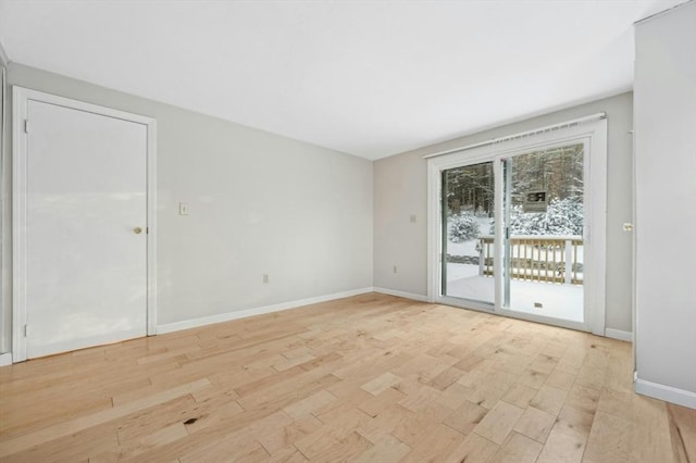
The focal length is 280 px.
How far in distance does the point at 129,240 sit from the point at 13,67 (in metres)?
1.54

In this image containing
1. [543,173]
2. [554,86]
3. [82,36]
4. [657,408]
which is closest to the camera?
[657,408]

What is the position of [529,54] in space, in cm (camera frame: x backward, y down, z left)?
(-205, -131, -134)

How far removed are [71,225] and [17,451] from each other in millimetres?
1727

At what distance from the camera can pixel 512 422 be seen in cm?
145

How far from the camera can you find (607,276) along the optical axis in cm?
268

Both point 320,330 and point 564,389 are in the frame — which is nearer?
point 564,389

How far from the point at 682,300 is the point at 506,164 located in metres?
2.21

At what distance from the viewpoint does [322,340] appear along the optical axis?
2.60 meters

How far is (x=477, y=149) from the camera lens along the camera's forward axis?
11.9ft

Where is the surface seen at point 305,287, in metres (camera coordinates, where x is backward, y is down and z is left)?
(-3.96, 0.80, 0.61)

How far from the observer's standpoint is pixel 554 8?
163 cm

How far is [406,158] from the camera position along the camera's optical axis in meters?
4.45

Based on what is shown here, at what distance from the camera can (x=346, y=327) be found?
9.73ft

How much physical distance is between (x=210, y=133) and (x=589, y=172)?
4.02 meters

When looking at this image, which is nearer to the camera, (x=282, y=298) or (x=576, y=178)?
(x=576, y=178)

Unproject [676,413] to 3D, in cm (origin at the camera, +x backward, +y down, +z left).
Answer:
(-153, 100, -181)

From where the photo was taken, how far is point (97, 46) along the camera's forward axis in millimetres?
1965

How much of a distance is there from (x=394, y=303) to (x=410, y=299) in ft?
1.36

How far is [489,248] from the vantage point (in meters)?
3.68

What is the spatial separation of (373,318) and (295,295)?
1.18m

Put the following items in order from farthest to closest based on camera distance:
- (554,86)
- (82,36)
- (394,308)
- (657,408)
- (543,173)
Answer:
(394,308)
(543,173)
(554,86)
(82,36)
(657,408)

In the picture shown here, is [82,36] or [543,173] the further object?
[543,173]
